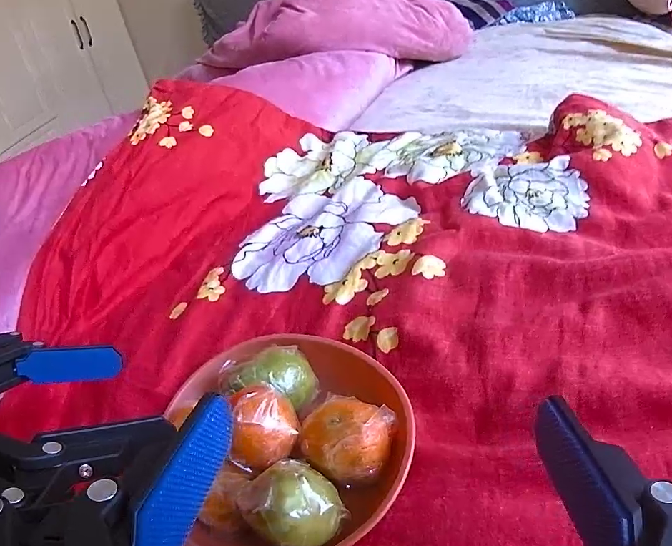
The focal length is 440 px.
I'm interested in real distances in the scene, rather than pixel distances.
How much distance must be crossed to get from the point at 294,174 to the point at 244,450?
0.379 m

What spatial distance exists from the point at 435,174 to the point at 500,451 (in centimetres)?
28.5

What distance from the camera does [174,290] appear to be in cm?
37.2

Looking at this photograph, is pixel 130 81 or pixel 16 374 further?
pixel 130 81

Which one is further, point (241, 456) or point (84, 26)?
point (84, 26)

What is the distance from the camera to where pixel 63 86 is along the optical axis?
2.053m

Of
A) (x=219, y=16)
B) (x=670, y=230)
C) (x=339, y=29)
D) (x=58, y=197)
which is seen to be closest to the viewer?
(x=670, y=230)

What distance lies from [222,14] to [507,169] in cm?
219.1

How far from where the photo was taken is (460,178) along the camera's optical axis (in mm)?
363

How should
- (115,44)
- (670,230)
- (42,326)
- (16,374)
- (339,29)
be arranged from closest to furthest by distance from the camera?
(16,374) → (670,230) → (42,326) → (339,29) → (115,44)

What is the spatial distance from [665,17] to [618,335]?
1.588 m

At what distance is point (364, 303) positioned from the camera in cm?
28.0

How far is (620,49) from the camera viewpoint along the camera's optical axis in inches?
28.40

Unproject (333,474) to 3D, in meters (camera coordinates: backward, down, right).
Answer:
(-0.180, 0.088, -0.003)

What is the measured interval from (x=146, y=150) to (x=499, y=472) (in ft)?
1.473

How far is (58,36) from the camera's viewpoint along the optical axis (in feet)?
6.349

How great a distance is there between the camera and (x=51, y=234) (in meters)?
0.398

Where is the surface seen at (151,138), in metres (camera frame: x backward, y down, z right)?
(-0.448, -0.150, -0.209)

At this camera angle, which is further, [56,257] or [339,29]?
[339,29]

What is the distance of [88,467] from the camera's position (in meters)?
0.117

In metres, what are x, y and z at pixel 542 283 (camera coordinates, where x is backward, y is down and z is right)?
(-0.237, 0.006, 0.120)

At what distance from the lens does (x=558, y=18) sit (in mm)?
1299

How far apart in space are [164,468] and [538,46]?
1.152 meters
